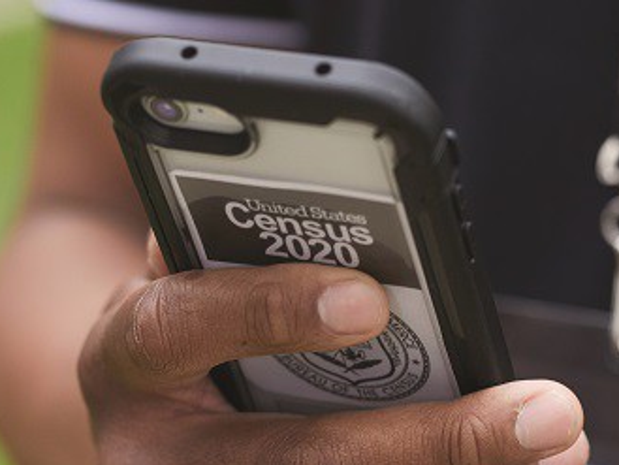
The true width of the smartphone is 7.7 centimeters.
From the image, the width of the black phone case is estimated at 7.5 centimeters.
